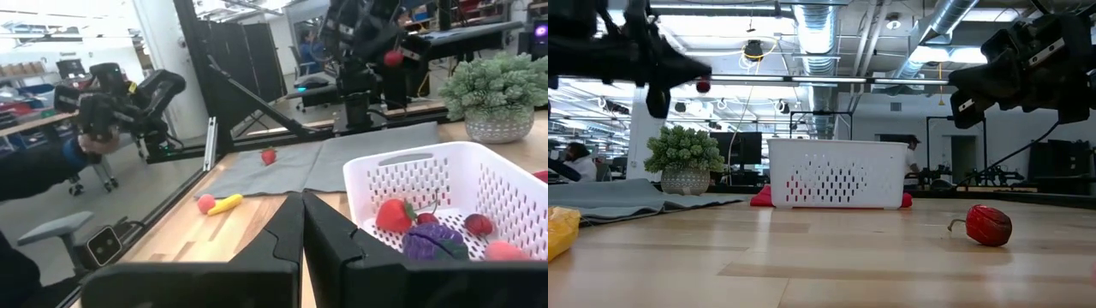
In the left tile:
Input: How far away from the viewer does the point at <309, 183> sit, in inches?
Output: 19.1in
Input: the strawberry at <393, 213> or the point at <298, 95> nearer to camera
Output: the strawberry at <393, 213>
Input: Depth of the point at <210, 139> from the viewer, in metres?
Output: 0.722m
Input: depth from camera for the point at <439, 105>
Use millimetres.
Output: 671mm
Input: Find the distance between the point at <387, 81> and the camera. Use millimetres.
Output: 983mm
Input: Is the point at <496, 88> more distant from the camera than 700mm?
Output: no
